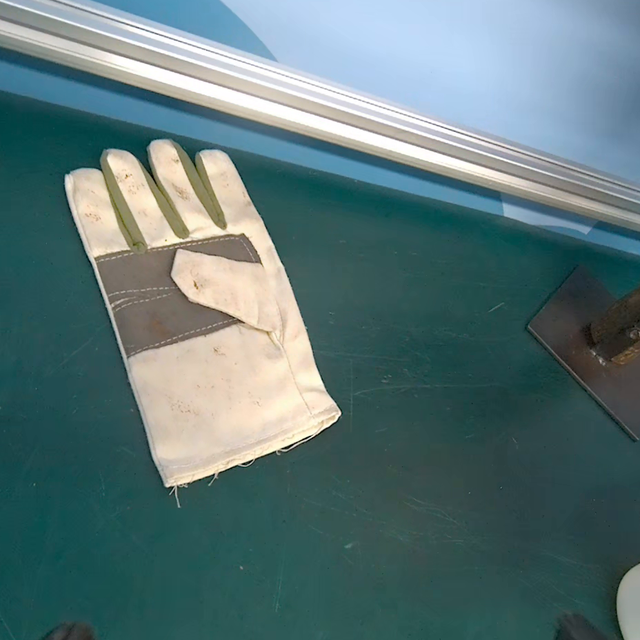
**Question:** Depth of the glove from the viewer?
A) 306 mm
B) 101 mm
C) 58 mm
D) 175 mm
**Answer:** A

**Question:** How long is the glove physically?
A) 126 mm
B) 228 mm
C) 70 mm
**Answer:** B

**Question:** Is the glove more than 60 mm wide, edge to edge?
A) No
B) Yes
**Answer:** B

